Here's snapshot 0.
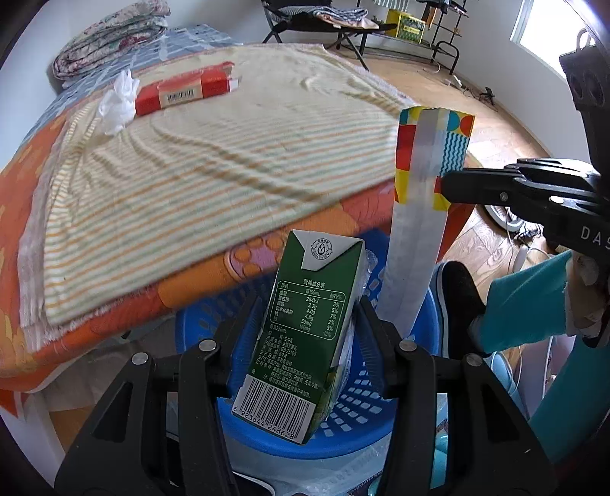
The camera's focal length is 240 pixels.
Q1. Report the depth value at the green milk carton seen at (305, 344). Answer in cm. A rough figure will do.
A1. Roughly 10cm.

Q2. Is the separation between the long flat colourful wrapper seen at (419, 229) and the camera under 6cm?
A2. No.

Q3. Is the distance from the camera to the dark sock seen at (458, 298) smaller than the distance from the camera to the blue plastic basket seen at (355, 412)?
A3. No.

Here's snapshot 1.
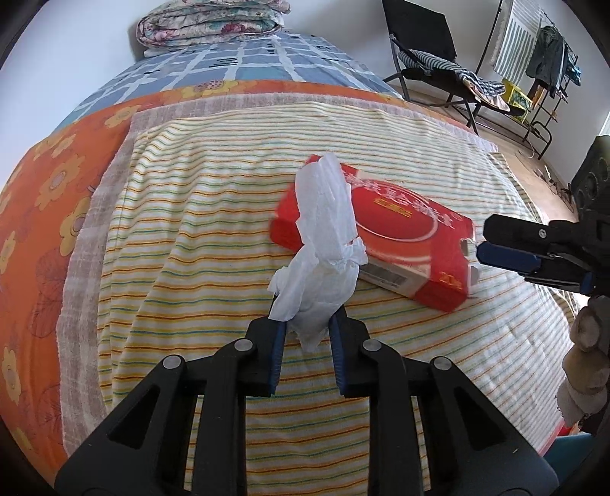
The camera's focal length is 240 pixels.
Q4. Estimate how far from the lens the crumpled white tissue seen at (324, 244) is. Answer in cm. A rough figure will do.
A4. Roughly 8cm.

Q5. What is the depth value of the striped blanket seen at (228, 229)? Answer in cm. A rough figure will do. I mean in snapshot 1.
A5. Roughly 15cm.

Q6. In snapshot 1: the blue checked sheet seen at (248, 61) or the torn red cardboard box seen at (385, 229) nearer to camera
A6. The torn red cardboard box.

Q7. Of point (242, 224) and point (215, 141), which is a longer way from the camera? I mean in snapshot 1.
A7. Point (215, 141).

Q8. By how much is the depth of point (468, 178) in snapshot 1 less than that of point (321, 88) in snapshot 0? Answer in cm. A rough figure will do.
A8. 6cm.

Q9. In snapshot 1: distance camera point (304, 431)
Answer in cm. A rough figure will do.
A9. Roughly 9cm.

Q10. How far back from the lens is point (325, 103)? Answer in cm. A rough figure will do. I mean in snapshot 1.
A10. Roughly 27cm.

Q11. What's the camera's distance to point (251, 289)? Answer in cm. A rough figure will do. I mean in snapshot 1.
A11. Roughly 13cm.

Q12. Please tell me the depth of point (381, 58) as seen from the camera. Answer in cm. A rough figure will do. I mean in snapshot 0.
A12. Roughly 152cm.

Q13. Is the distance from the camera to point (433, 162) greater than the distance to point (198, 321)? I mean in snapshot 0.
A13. No.

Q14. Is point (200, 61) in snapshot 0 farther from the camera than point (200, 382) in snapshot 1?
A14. Yes.

